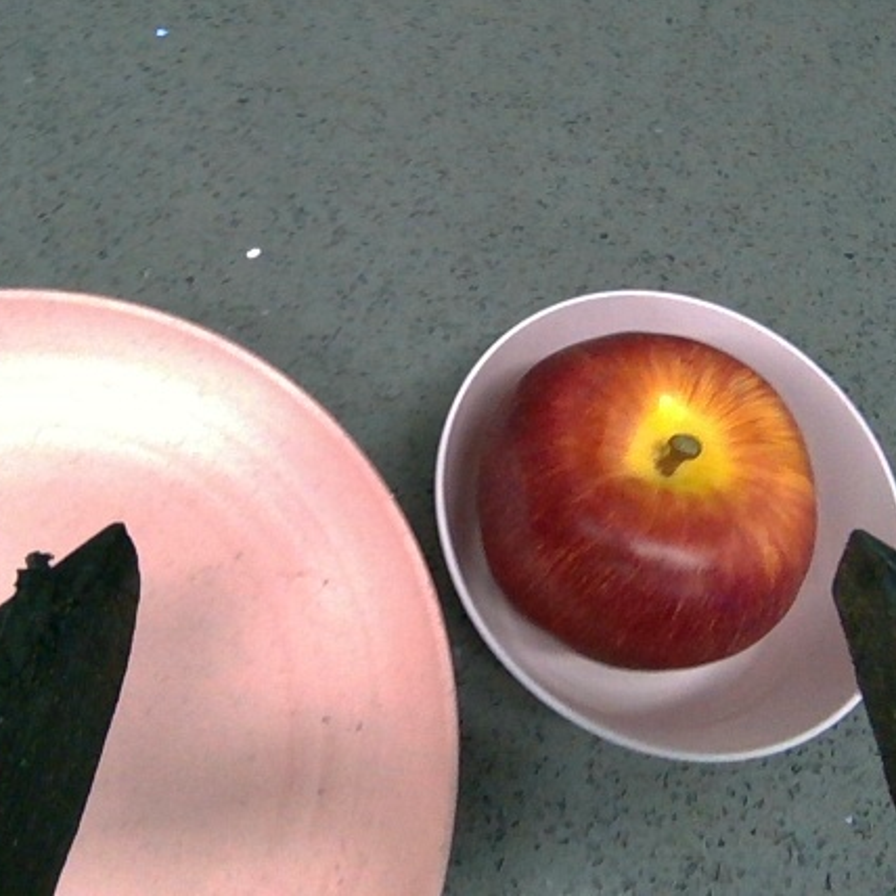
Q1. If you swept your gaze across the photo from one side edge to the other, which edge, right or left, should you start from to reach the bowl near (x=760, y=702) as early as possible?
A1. right

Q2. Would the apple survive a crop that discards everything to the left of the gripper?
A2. yes

